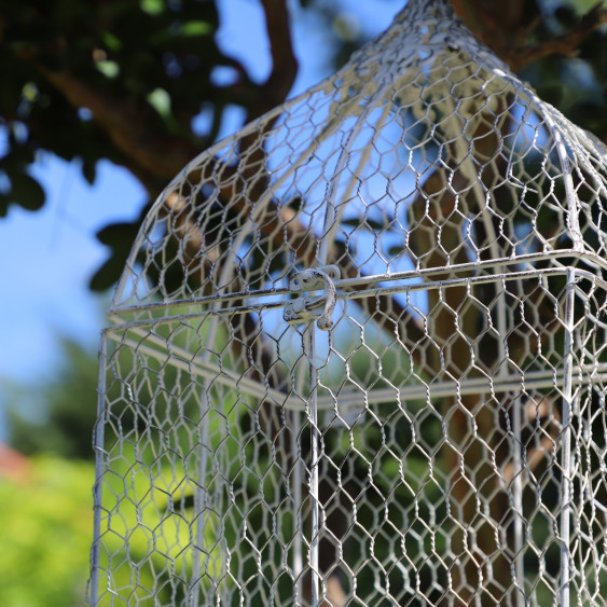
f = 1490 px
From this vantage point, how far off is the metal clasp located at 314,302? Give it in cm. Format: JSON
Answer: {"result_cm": 73.3}
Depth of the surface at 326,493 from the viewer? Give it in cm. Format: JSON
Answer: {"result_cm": 110.5}
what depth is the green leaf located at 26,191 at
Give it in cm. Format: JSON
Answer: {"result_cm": 115.4}
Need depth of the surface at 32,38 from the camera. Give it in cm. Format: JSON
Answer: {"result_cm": 106.6}
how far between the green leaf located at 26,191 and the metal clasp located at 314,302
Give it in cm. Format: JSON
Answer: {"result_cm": 48.3}
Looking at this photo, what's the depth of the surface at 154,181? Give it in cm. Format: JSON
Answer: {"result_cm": 117.6}
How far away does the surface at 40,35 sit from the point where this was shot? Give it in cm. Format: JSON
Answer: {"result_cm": 106.8}
